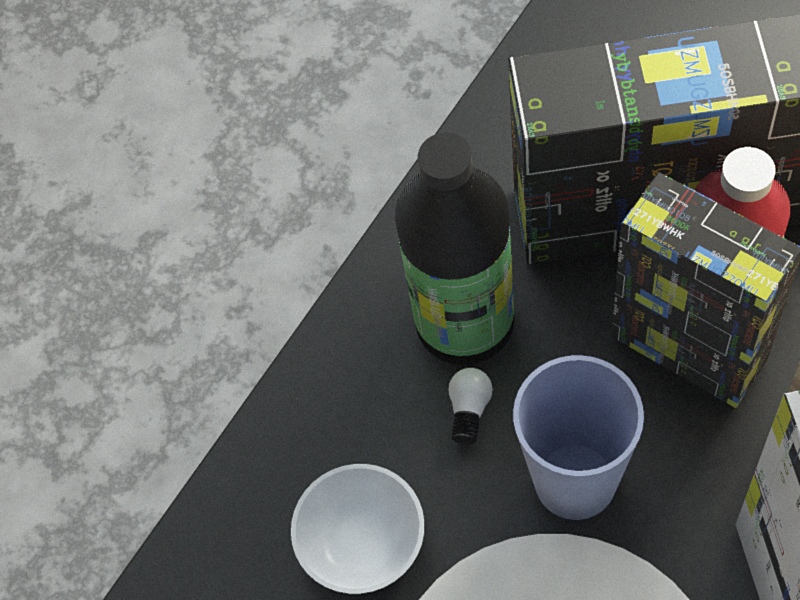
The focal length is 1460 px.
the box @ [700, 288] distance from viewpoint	0.845 m
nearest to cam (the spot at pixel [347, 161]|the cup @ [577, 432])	the cup @ [577, 432]
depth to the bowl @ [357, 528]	0.933 m
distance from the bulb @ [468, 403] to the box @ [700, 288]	0.178 m
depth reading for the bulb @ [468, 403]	0.942 m
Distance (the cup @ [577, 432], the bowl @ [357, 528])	0.153 m
